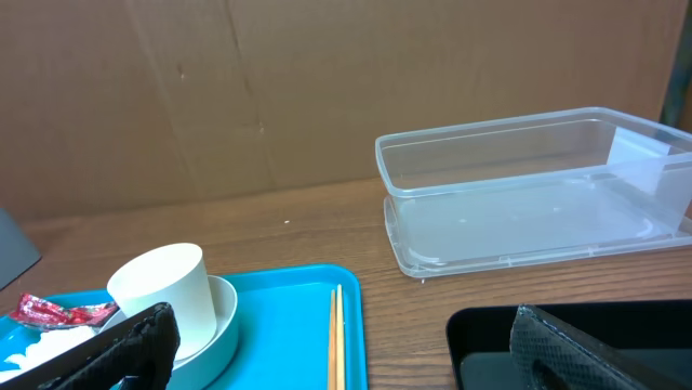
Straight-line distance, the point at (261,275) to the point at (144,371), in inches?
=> 12.8 inches.
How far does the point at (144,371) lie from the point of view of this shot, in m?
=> 0.081 metres.
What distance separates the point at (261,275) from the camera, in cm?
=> 39.9 centimetres.
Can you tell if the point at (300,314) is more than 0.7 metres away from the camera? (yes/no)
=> No.
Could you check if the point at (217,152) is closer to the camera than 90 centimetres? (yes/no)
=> Yes.
